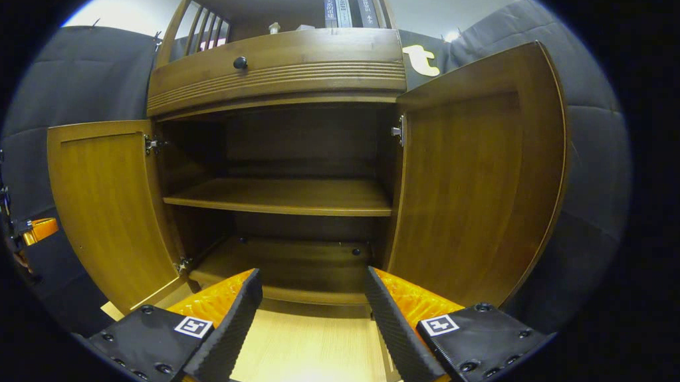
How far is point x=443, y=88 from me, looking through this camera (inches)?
Approximately 4.5 inches

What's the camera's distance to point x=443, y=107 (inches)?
Approximately 4.8 inches

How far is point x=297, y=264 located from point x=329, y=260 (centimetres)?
Approximately 6.5 centimetres

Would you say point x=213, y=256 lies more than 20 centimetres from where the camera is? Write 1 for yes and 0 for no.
1

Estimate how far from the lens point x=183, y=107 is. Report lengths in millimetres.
Approximately 193 millimetres

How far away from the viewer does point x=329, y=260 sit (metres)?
Approximately 0.414 metres

